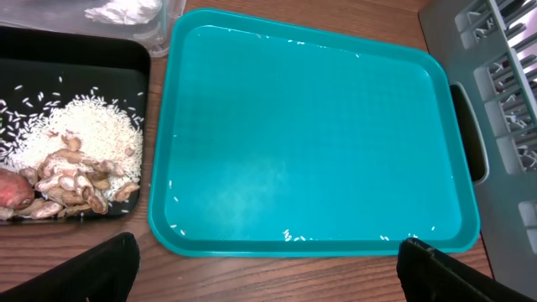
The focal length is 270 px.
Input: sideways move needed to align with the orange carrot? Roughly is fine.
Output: 9 inches left, roughly.
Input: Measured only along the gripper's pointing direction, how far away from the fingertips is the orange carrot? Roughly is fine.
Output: Estimated 5 inches.
